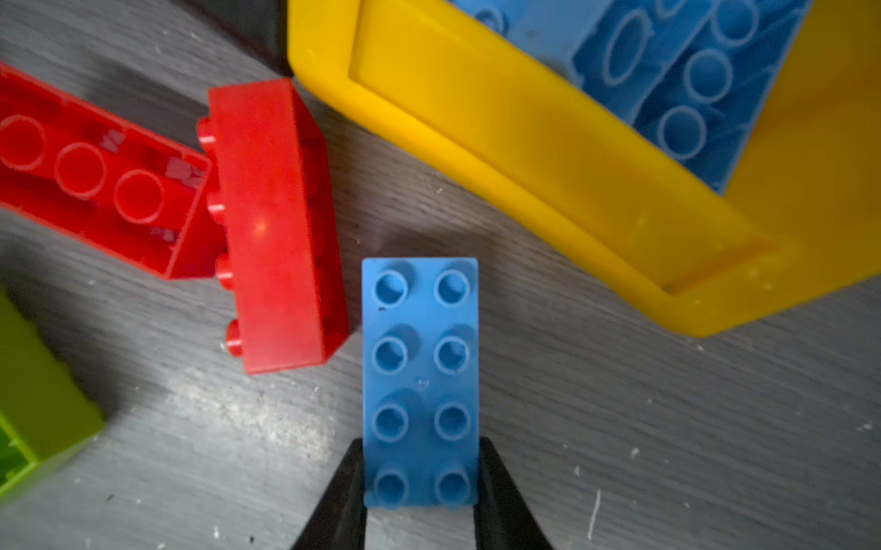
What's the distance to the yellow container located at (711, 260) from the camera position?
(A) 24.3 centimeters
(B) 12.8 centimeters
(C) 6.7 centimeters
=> C
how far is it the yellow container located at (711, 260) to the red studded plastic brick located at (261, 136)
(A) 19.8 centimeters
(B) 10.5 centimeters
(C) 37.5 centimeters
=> B
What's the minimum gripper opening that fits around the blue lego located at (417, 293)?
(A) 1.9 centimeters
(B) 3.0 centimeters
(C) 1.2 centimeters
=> B
